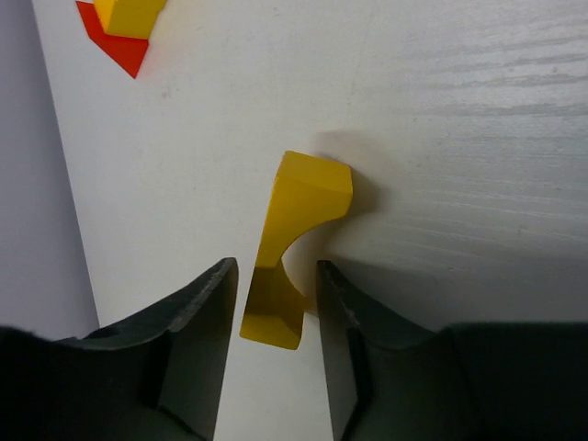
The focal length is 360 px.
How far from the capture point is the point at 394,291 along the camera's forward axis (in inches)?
5.18

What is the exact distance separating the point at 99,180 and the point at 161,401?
0.334 metres

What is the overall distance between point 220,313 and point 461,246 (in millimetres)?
78

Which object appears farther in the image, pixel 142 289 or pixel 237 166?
pixel 142 289

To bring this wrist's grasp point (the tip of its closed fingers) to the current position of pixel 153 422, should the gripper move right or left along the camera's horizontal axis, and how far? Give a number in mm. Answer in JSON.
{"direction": "left", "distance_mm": 20}

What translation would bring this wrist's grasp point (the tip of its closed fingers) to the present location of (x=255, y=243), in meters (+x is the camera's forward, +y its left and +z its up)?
(0.036, 0.012, 0.008)

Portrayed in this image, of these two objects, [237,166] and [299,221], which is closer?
[299,221]

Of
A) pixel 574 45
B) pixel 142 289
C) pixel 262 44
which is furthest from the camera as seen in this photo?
pixel 142 289

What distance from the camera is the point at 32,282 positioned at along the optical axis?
1.476ft

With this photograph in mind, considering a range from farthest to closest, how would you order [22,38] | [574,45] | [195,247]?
[22,38] → [195,247] → [574,45]

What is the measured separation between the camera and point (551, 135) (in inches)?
3.47

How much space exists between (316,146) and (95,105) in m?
0.256

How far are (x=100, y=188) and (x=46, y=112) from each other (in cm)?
17.2

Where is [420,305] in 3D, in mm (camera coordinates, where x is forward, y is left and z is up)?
(125, -45, -28)

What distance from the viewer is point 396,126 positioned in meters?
0.117

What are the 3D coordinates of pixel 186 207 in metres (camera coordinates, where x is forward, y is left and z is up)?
(0.231, 0.067, 0.012)

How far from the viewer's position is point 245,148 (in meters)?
0.175

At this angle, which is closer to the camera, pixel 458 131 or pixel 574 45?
pixel 574 45

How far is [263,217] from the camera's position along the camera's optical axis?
6.96 inches

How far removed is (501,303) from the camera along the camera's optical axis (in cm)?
10.6

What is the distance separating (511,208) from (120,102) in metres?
0.268

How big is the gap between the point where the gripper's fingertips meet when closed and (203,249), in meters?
0.092

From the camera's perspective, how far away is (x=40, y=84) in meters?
0.423

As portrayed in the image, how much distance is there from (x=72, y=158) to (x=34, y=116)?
8.8 centimetres

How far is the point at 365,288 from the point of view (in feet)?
0.464

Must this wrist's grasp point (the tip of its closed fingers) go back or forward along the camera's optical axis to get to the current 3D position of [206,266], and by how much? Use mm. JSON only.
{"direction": "forward", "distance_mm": 81}

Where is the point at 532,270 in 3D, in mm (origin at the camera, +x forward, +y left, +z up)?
(98, -67, -12)
